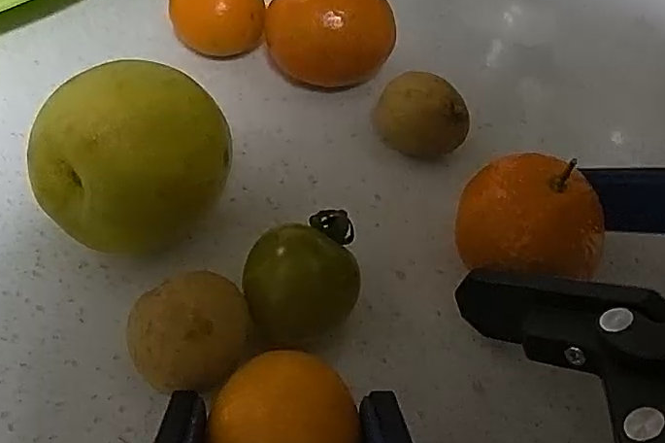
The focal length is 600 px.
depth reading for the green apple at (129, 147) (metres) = 0.128
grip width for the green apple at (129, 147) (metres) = 0.048
